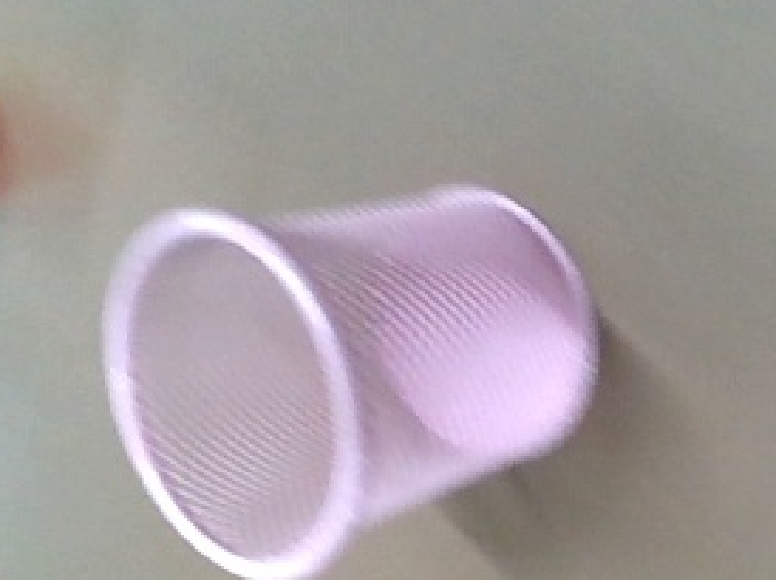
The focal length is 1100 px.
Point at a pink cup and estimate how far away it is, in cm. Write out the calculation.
Pixel: (457, 295)
Edges: (112, 407), (594, 365)
Span in the image = sqrt((594 - 112)^2 + (407 - 365)^2) = 484 px
True span: about 13.4 cm
Depth = focal length * true span / span in the image = 1100 * 13.4 / 484 = 30.5 cm
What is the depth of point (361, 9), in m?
0.334
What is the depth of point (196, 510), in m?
0.294
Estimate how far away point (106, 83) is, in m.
0.422
